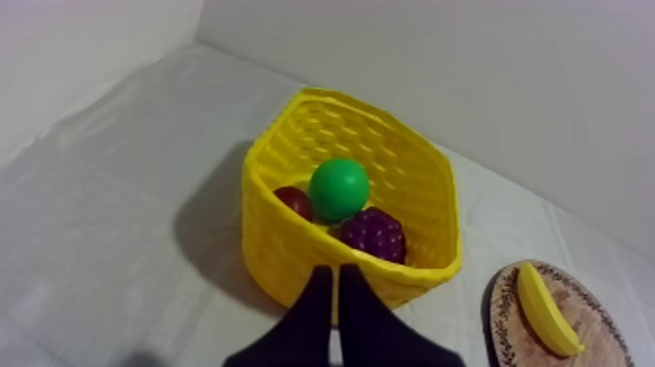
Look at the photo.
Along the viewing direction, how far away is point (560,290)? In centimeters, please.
40.3 centimeters.

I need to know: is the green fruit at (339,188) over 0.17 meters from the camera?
Yes.

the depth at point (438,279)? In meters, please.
0.244 meters.

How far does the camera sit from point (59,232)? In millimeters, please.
279 millimeters.

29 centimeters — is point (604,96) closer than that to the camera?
No.

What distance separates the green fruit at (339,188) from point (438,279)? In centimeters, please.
15.9 centimeters.

